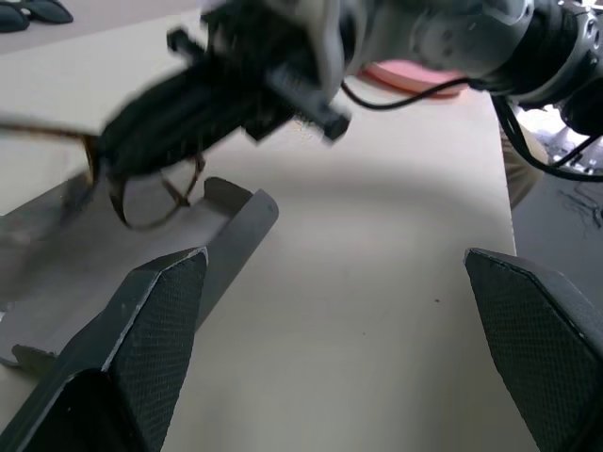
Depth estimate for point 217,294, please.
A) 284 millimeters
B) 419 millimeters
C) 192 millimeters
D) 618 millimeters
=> C) 192 millimeters
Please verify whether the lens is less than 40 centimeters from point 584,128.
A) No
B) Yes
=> B) Yes
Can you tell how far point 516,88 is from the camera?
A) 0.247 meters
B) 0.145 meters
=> A) 0.247 meters
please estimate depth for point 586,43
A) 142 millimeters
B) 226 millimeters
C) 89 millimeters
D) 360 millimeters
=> B) 226 millimeters
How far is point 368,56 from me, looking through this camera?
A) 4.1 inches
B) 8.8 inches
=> B) 8.8 inches
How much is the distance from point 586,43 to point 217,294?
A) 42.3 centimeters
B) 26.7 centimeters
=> B) 26.7 centimeters
